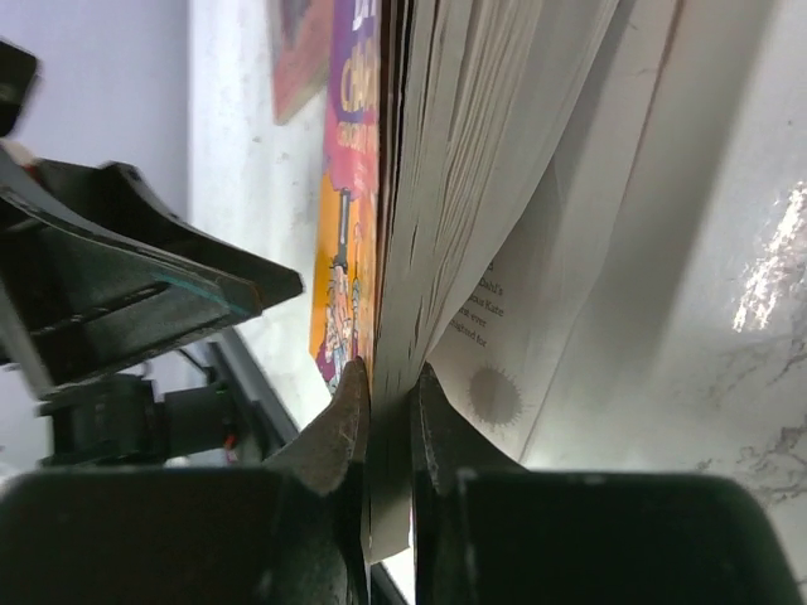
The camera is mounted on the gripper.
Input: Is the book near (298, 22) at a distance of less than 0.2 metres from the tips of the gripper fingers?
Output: No
